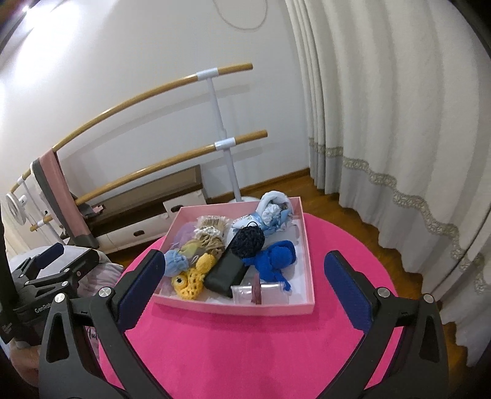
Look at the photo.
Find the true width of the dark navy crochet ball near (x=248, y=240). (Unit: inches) 2.0 in.
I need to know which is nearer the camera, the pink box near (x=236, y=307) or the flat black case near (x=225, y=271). The pink box.
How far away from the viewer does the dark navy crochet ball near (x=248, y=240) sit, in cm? 29.8 cm.
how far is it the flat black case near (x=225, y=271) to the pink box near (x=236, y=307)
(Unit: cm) 7.6 cm.
